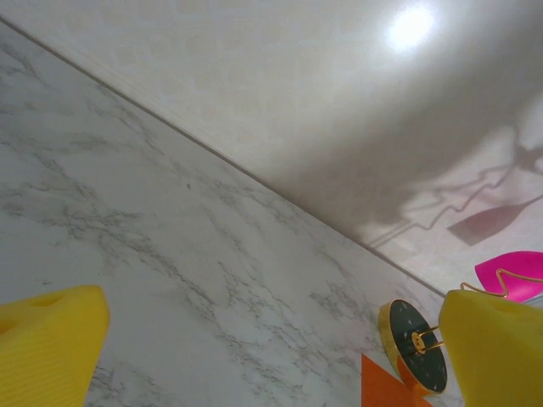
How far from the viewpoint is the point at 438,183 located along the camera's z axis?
557 millimetres

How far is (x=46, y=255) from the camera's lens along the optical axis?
0.932 feet

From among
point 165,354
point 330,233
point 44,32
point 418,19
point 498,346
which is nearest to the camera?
point 498,346

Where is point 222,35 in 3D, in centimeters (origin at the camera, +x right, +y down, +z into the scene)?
(-5.8, -20.3, 40.1)

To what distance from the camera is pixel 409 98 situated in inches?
17.69

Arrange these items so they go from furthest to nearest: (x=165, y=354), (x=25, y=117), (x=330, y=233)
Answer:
(x=330, y=233) > (x=25, y=117) > (x=165, y=354)

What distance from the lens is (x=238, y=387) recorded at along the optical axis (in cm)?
33.0

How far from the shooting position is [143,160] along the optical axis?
0.417 meters

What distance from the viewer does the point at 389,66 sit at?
419 mm

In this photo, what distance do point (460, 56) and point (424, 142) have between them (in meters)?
0.129

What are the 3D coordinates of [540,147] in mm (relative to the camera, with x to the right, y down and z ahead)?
(411, -84, 499)

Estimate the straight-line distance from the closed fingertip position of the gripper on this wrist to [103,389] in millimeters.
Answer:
239

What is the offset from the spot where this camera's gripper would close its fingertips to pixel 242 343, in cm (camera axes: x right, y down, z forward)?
(-3.2, 12.5, 26.6)

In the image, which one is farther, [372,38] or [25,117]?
[372,38]

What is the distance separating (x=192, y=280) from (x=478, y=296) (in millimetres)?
321

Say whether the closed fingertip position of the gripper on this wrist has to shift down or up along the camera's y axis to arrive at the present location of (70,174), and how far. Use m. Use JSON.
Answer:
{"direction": "up", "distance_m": 0.059}

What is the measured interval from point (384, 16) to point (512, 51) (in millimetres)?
168

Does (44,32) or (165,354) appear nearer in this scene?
(165,354)

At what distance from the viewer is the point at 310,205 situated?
0.601 metres

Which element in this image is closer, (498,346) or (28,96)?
(498,346)

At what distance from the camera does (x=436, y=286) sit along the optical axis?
0.789 meters

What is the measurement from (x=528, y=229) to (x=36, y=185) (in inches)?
31.30

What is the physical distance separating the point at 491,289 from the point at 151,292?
545 millimetres

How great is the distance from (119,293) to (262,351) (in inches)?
6.67

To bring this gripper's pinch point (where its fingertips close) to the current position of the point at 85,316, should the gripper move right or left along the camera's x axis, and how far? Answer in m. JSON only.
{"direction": "left", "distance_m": 0.048}

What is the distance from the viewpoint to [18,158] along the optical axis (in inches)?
12.44

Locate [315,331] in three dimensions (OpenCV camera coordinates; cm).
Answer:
(6.0, 17.3, 44.5)
